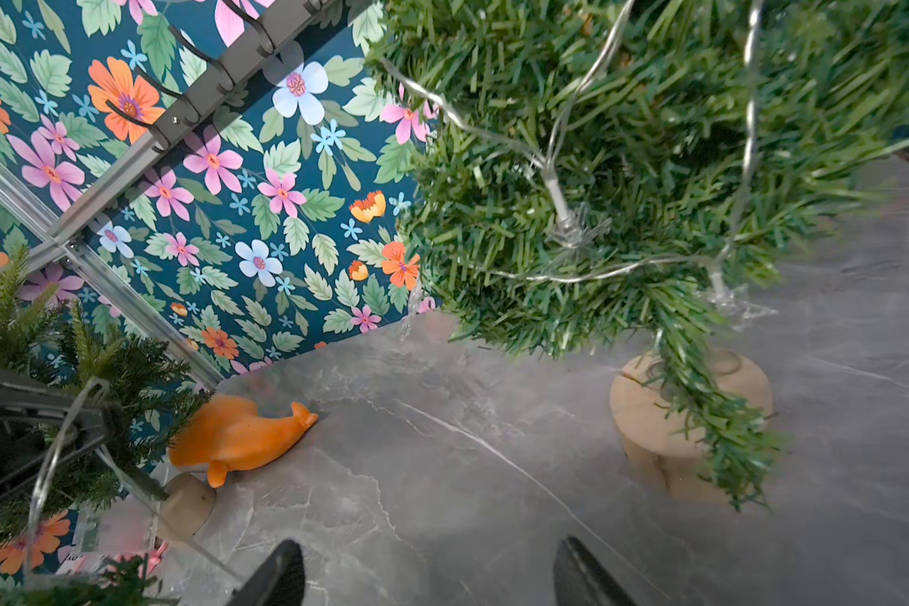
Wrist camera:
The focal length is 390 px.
- what correction lines the end effector up with the tree at (598, 210)? horizontal and vertical
- Right: 6.9 cm, up: 6.1 cm.
- would 4 cm of forward travel leave the gripper short of the tree at (598, 210)
(yes/no)
- Yes.
